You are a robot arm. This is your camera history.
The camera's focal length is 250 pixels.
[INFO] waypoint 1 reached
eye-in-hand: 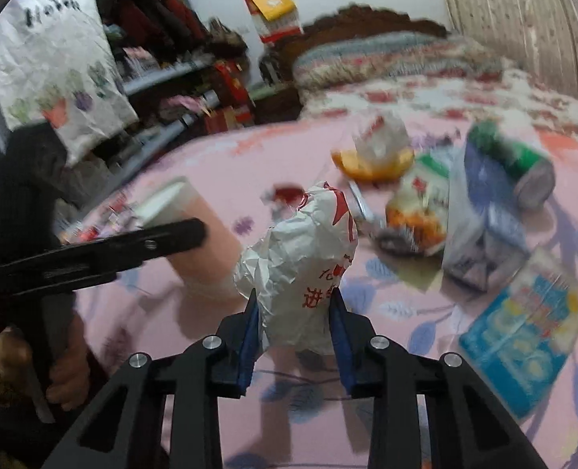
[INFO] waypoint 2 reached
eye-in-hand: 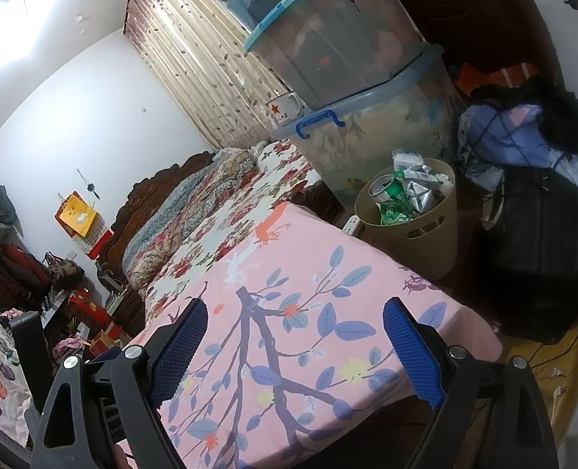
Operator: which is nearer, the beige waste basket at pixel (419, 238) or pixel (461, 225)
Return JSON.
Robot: {"estimate": "beige waste basket at pixel (419, 238)"}
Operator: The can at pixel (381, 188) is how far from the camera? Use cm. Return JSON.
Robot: {"estimate_cm": 39.2}
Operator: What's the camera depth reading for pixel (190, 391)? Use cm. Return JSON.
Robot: {"estimate_cm": 33.1}
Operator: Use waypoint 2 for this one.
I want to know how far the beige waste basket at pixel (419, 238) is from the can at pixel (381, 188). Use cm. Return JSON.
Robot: {"estimate_cm": 11.0}
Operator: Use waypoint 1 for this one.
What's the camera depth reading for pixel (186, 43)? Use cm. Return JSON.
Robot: {"estimate_cm": 130.5}
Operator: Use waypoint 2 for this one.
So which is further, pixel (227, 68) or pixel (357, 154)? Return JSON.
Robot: {"estimate": "pixel (227, 68)"}
